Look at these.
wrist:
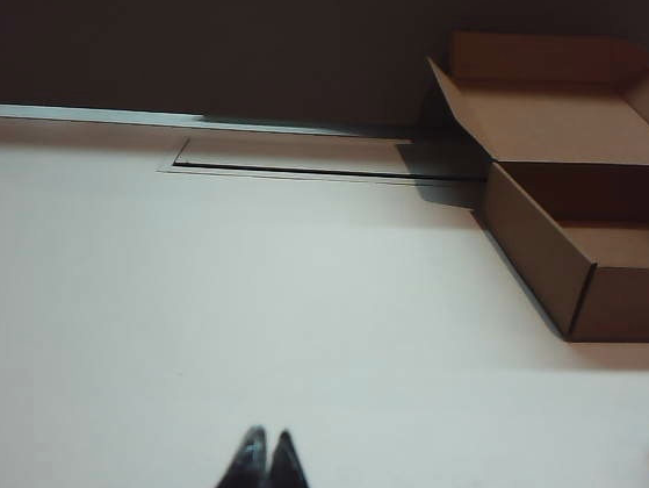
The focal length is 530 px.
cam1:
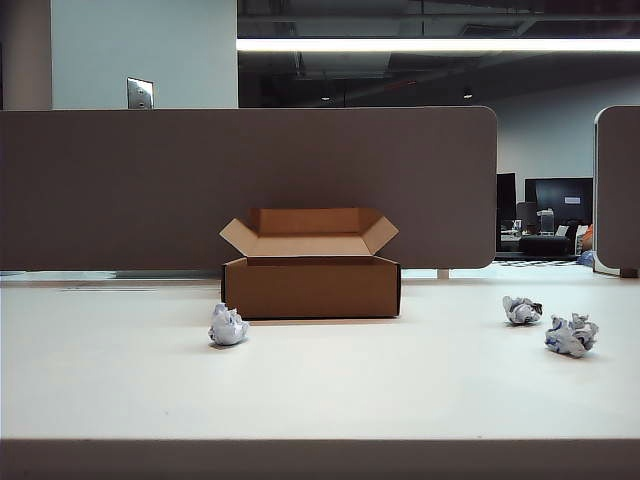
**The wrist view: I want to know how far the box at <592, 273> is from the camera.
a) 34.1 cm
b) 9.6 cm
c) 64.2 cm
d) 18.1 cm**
a

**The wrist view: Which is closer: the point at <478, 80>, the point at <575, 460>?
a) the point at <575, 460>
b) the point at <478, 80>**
a

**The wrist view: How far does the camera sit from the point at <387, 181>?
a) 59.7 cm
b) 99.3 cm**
a

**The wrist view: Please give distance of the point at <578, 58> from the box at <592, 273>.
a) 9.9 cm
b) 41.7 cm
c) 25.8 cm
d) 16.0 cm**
b

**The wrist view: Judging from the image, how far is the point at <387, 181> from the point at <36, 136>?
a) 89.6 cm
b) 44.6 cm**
b

